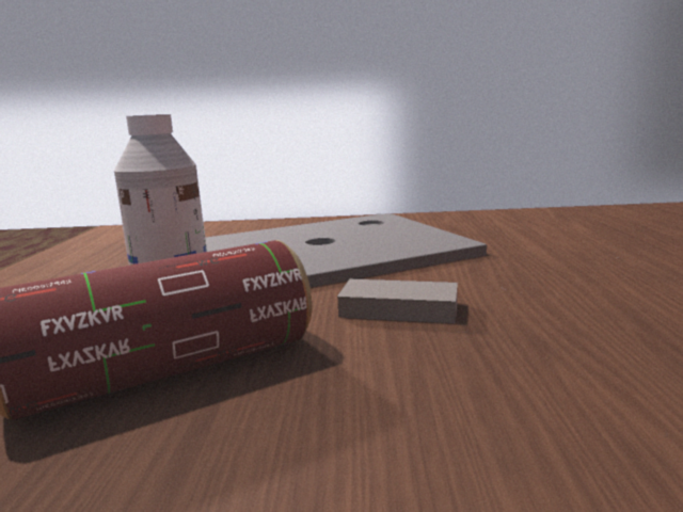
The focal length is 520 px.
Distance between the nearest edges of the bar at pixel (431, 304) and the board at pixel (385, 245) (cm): 3.4
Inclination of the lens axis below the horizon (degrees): 16
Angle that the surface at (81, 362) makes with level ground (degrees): 89
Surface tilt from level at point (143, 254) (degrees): 90
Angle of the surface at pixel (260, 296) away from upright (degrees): 20
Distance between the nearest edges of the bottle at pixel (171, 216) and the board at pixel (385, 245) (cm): 0.5
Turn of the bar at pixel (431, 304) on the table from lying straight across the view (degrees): 14
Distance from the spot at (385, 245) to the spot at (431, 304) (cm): 13.7
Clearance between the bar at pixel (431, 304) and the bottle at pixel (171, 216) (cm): 12.2
